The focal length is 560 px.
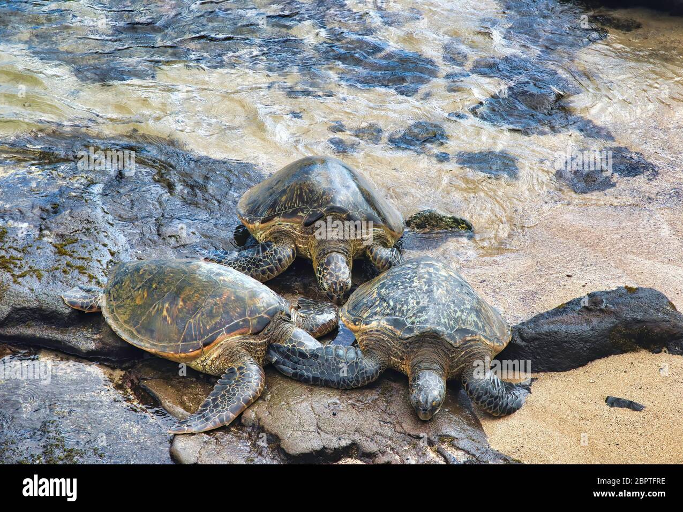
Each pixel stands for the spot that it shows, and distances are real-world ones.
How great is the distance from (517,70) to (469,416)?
9595 millimetres

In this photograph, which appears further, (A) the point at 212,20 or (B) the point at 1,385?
(A) the point at 212,20

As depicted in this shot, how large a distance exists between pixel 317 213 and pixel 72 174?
341 centimetres

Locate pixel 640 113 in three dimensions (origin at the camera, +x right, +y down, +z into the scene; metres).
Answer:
(5.83, -2.77, 10.96)

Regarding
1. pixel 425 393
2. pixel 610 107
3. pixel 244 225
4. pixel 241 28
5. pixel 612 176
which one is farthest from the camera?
pixel 241 28

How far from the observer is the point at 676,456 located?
4387 millimetres

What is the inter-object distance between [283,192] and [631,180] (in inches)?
227

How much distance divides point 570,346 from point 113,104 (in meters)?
8.72

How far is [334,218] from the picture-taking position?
681 cm

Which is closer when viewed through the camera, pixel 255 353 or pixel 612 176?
pixel 255 353

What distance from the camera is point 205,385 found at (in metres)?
5.16

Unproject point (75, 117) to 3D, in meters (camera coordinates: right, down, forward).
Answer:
(-4.48, -2.33, 9.51)

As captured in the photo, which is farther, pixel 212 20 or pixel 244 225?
pixel 212 20

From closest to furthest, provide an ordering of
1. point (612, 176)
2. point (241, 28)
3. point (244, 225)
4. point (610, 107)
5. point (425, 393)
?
point (425, 393)
point (244, 225)
point (612, 176)
point (610, 107)
point (241, 28)

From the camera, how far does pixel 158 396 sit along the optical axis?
486 centimetres

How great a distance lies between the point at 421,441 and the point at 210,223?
4096mm

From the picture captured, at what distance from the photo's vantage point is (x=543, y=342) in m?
5.43

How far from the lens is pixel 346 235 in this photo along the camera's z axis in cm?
680

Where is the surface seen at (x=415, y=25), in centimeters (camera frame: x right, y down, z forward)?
(187, -578, 1416)

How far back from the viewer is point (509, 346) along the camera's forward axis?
557cm

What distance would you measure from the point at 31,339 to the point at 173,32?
415 inches

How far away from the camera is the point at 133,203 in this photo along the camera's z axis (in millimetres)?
7195

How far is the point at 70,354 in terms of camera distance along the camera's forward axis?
521cm
